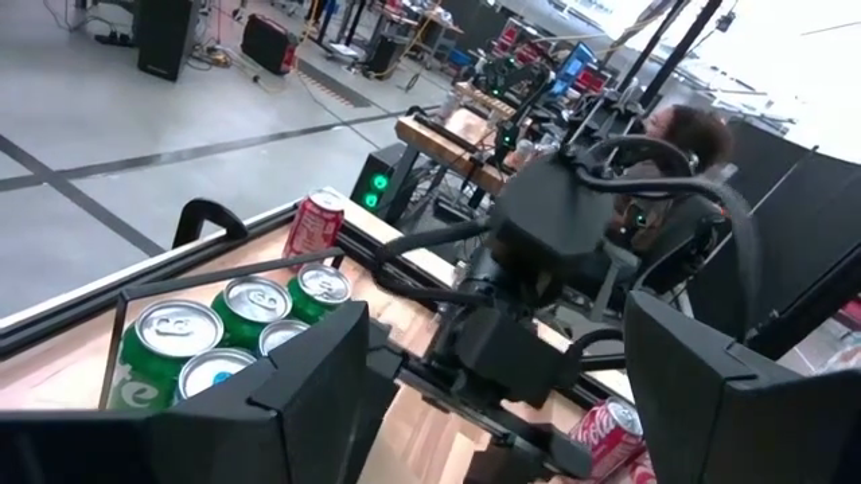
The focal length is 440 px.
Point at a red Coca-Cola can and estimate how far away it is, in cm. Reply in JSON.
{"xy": [318, 221], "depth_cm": 62.9}
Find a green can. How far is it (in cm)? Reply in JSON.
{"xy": [178, 328], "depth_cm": 29.8}
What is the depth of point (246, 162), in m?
2.691
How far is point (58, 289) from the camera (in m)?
1.424
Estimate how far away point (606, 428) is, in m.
0.533
